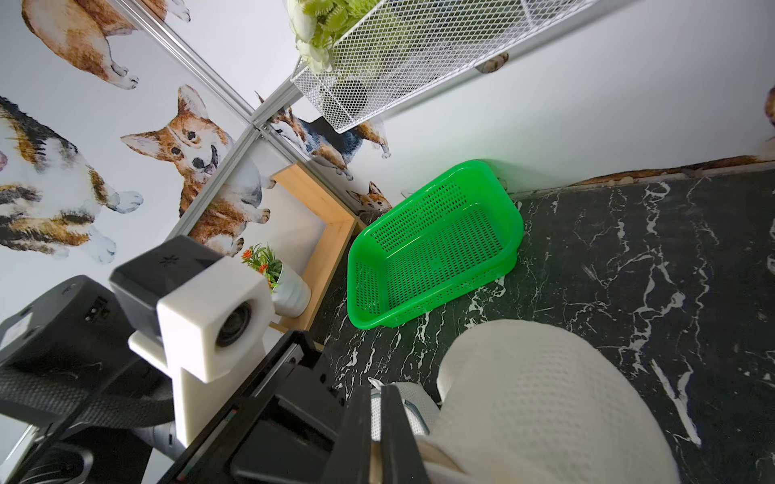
Operator: How long is it, the green basket? No need to be exact.
Robot: 380 mm.
Operator: What's the depth to the green basket? No need to be exact.
Robot: 643 mm.
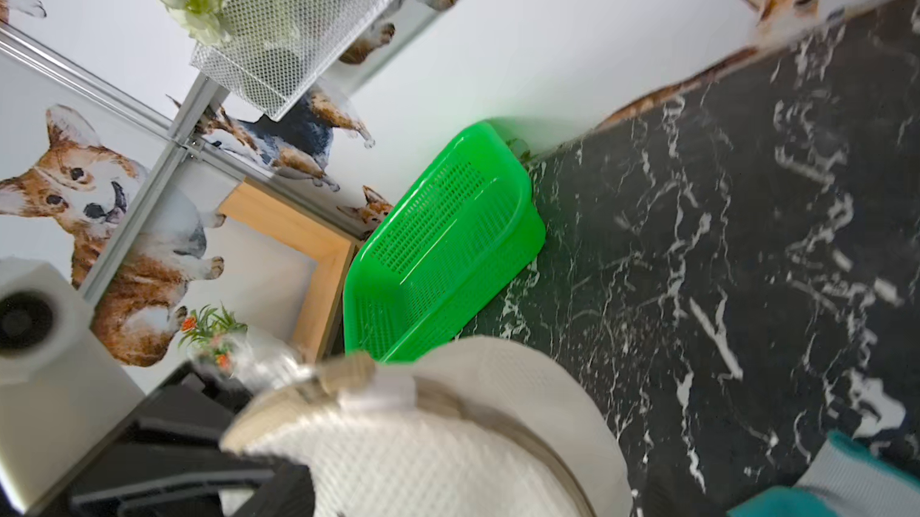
Operator: What's the depth to the green basket? No need to be exact.
Robot: 727 mm.
